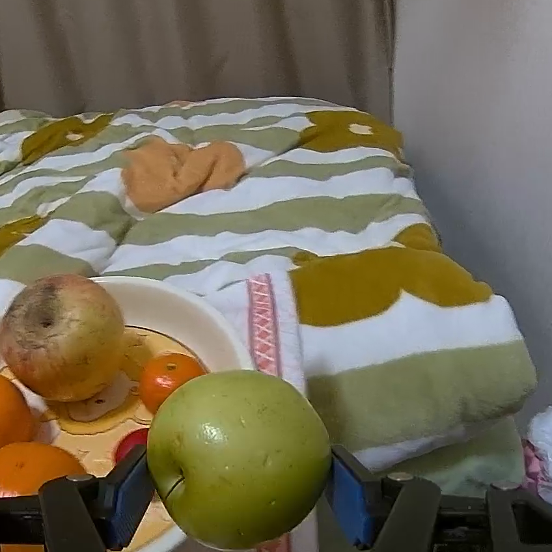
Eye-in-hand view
With the gripper opened to 20 mm, will the green apple near <237, 451> fit between the fingers? Yes or no?
No.
